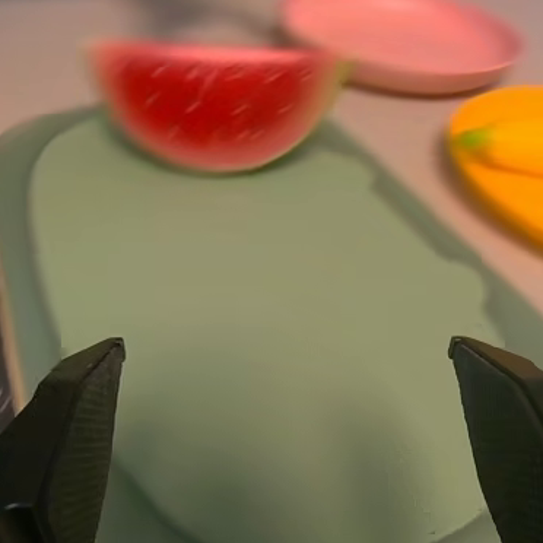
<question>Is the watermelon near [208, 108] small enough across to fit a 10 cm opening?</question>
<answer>yes</answer>
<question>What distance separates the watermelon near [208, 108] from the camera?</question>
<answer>29.4 cm</answer>
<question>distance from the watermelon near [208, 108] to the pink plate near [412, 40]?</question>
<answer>24.9 cm</answer>
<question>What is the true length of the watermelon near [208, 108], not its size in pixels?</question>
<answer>11.4 cm</answer>
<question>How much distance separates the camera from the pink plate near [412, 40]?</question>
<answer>45.3 cm</answer>
